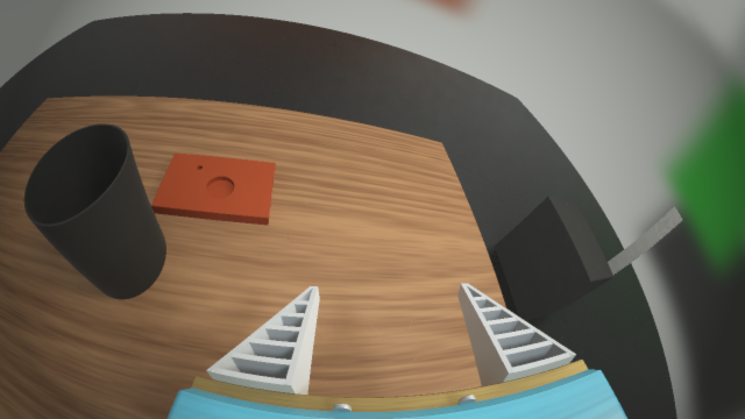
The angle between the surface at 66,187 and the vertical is 1°.
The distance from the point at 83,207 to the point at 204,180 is 13.9 centimeters.
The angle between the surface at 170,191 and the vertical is 90°.
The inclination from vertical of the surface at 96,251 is 1°.
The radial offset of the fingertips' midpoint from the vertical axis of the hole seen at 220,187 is 19.6 centimeters.
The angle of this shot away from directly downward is 44°.
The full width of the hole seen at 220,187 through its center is 3.2 centimeters.
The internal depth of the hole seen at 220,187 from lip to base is 0.6 centimeters.
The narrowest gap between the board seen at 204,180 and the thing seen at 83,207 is 0.9 centimeters.
